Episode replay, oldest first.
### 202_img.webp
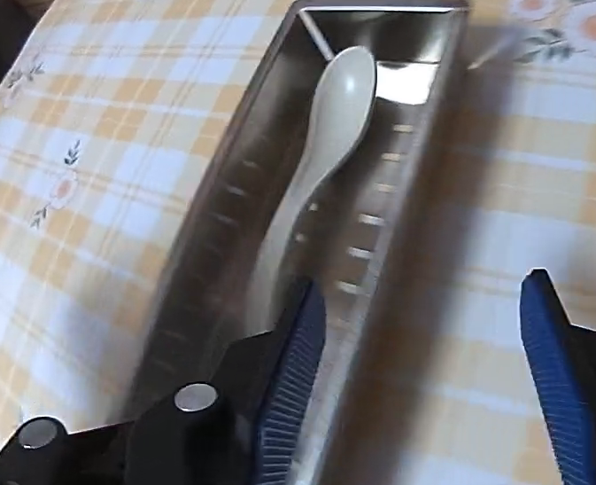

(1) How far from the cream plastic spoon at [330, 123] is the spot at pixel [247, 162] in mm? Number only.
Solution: 44
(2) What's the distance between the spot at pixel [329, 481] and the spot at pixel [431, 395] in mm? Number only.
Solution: 53
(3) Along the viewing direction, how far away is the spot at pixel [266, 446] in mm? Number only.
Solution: 82
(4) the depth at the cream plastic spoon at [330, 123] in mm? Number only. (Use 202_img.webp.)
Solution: 256
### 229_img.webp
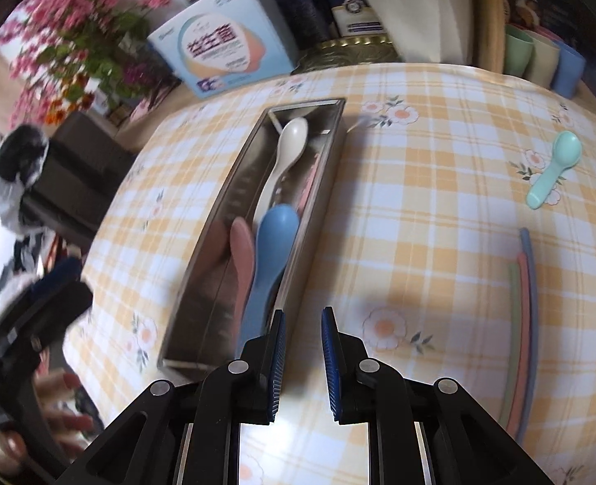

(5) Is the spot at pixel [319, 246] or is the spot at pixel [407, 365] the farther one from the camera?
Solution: spot at pixel [319, 246]
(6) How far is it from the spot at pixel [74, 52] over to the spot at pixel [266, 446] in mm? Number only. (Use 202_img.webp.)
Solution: 445
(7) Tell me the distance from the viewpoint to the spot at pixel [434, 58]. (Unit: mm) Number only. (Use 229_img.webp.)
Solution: 260
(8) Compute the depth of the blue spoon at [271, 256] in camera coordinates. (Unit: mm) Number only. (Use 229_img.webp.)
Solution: 195
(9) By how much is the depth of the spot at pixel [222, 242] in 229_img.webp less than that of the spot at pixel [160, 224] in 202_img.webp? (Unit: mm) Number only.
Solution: 77
